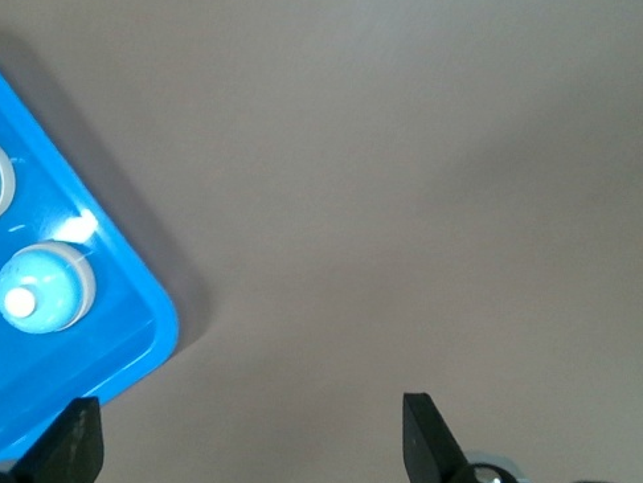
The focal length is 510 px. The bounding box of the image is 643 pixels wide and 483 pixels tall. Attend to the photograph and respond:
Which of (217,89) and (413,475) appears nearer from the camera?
(413,475)

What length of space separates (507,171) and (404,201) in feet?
0.23

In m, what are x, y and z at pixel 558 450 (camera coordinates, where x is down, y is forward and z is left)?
(0.148, 0.380, -0.168)

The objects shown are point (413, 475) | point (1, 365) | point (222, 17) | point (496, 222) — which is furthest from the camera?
point (1, 365)

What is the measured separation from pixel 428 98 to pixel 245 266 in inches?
6.54

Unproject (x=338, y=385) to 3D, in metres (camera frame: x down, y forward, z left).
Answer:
(0.103, 0.374, -0.011)

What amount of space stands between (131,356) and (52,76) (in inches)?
7.88

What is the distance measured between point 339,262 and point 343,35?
0.493ft

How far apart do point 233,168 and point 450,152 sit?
14.4cm

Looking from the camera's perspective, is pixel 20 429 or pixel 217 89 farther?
pixel 20 429

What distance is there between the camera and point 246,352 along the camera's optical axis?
370mm

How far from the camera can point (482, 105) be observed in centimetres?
33.2

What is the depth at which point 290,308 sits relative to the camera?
0.36m

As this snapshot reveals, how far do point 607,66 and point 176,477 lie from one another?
416mm

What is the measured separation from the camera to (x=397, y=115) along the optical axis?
13.17 inches

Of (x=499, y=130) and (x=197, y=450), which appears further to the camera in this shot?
(x=197, y=450)

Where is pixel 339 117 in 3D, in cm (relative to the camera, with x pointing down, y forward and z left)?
(-8.2, 33.5, -1.1)

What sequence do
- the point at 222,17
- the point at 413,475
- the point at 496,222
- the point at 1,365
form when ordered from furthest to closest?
1. the point at 1,365
2. the point at 496,222
3. the point at 222,17
4. the point at 413,475

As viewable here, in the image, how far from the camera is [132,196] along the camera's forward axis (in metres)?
0.35

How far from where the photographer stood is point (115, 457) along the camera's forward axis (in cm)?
39.0

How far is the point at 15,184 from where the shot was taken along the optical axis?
1.130ft

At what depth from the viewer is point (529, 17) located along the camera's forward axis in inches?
12.63

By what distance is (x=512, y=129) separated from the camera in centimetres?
33.5
